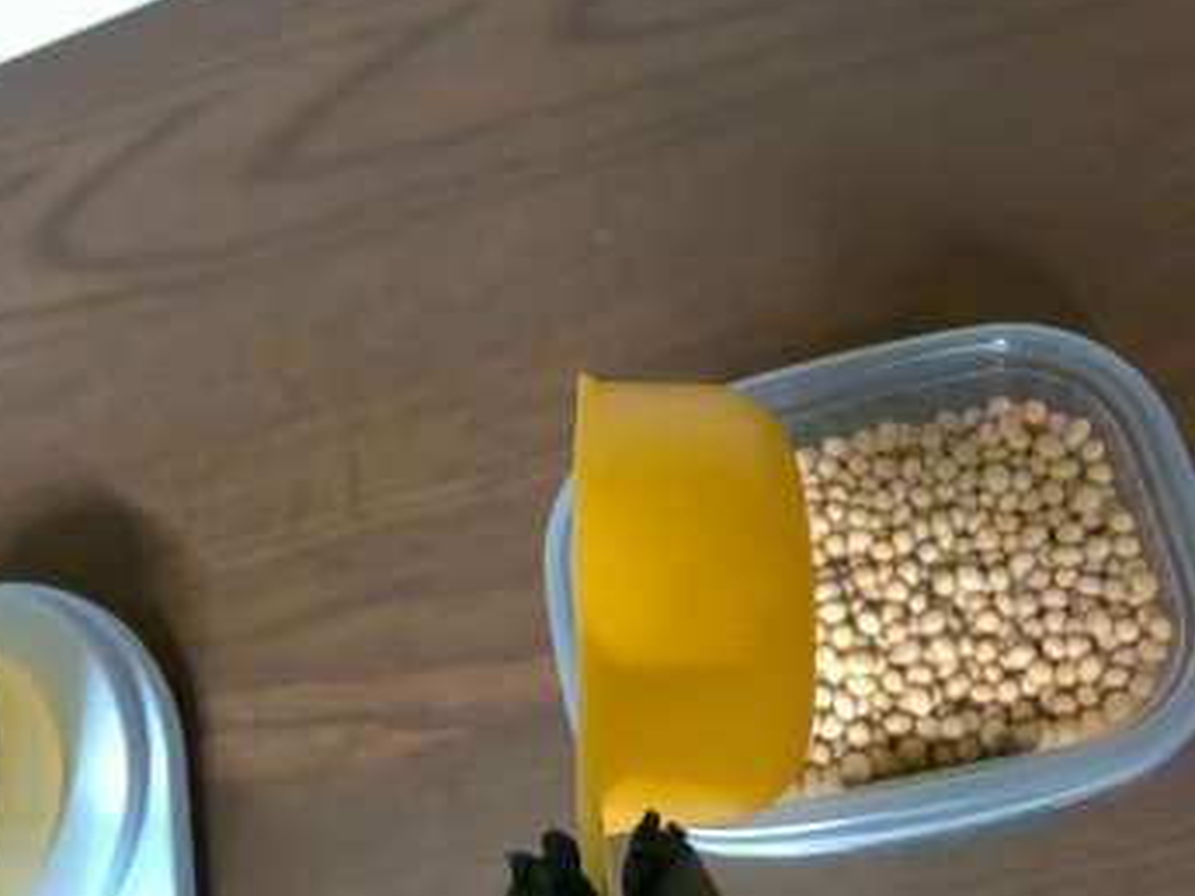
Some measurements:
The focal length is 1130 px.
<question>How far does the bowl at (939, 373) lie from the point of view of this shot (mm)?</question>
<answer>290</answer>
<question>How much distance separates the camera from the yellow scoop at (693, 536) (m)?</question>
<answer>0.103</answer>
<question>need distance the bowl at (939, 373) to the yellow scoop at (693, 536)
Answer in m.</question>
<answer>0.209</answer>
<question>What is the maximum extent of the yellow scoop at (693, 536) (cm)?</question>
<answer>4.3</answer>
